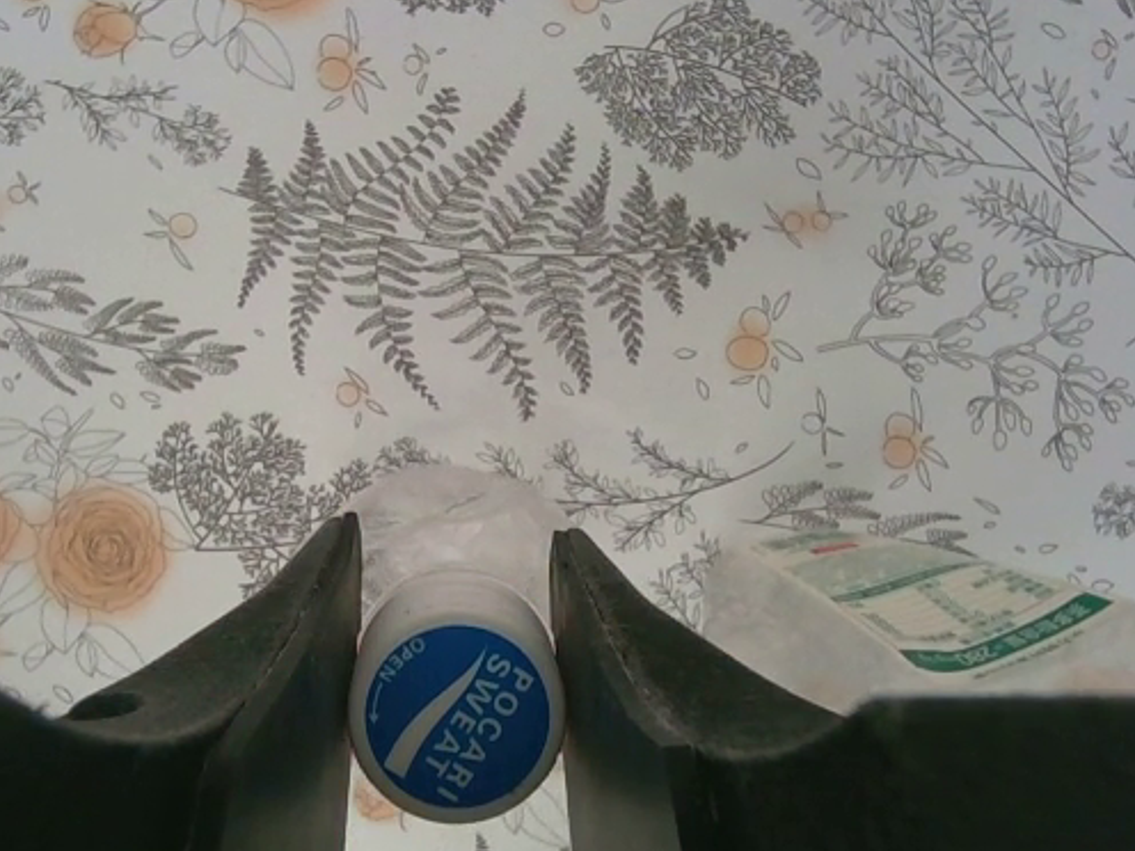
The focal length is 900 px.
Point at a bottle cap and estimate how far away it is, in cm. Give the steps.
Location: (458, 689)
Opposite edges: (457, 570), (457, 822)
Apparent span = 822 - 570 = 252 px
True span ≈ 3.5 cm
Depth = focal length · true span / apparent span = 900 · 3.5 / 252 = 12.5 cm
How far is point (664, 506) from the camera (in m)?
0.283
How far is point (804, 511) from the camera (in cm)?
28.3
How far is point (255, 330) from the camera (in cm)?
28.0
